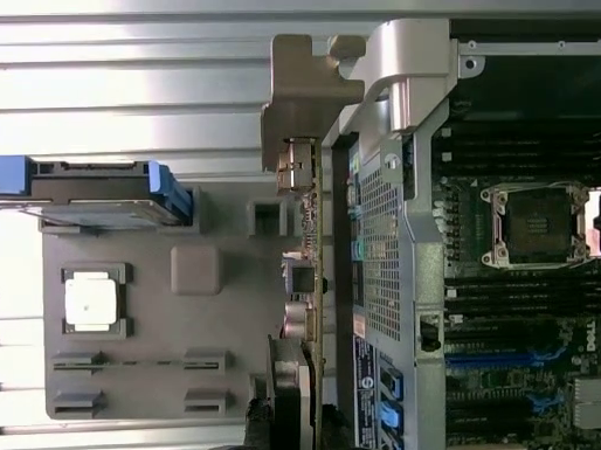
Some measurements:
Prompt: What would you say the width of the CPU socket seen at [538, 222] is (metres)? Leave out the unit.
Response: 0.082

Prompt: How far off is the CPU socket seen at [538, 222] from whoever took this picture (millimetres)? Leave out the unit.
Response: 400

